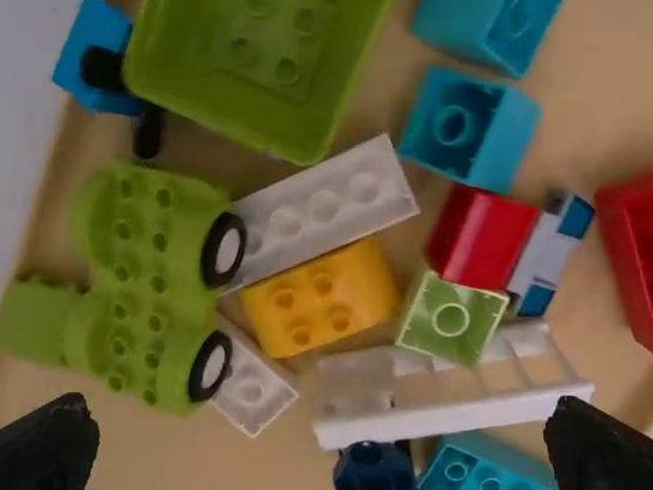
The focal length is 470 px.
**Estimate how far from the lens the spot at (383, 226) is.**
It's 7.0 inches away.

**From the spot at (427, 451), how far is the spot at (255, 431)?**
It's about 3.0 inches.

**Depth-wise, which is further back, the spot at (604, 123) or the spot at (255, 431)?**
The more distant is the spot at (255, 431).

